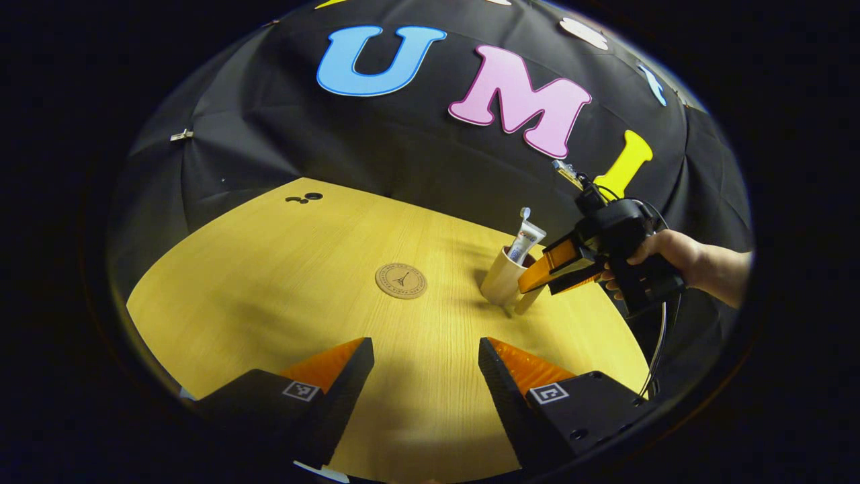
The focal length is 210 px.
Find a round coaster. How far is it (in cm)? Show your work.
Location: (401, 281)
Opposite edges: (376, 277), (426, 284)
Apparent size = √((426 − 376)² + (284 − 277)²) = 50 px
Physical size ≈ 8.6 cm
Distance from the camera = focal length × physical size / apparent size = 210 × 8.6 / 50 = 36.1 cm
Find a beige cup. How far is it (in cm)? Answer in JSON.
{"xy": [500, 286], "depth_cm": 35.7}
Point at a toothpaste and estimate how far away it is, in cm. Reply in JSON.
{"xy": [529, 236], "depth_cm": 32.9}
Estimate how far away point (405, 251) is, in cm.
43.5
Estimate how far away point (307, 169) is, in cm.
54.5
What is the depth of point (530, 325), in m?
0.326
